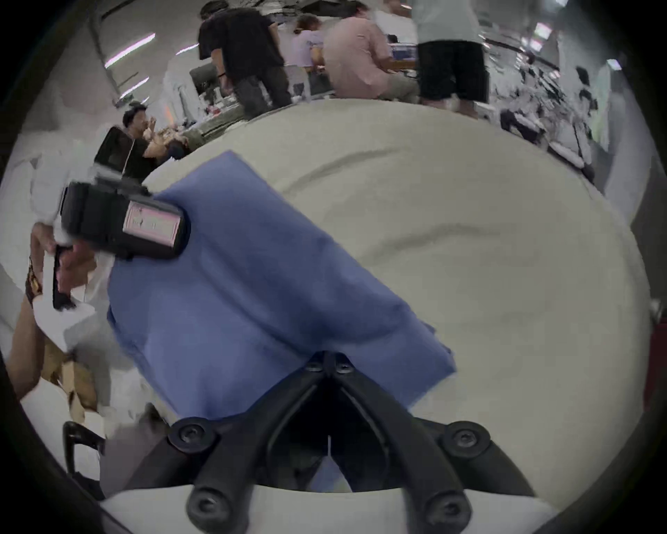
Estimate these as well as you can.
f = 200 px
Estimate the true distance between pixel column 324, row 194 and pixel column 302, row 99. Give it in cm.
Approximately 167 centimetres.
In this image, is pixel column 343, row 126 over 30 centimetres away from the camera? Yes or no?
Yes.
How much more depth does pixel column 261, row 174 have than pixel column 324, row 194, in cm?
Something like 7 centimetres.
